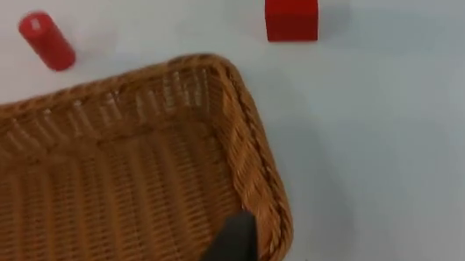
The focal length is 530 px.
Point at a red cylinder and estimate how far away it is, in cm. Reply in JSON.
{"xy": [41, 32], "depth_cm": 47.3}
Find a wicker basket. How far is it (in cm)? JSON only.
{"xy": [125, 168], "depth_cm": 45.2}
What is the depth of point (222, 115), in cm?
45.5
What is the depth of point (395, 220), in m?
0.431
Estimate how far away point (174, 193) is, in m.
0.437
